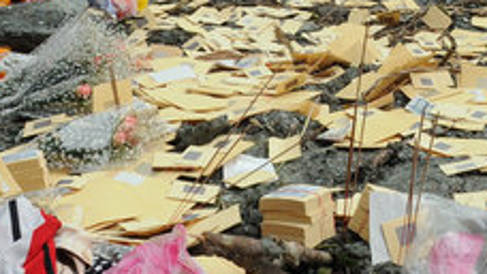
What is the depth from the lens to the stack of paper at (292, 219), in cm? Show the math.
Edge pixels: (258, 211), (335, 211)
True span parallel to the image plane ≈ 20.5 cm
Apparent span = 335 − 258 = 77 px
Focal length ≈ 840 px
Distance = focal length × true span / apparent span = 840 × 20.5 / 77 = 223.6 cm
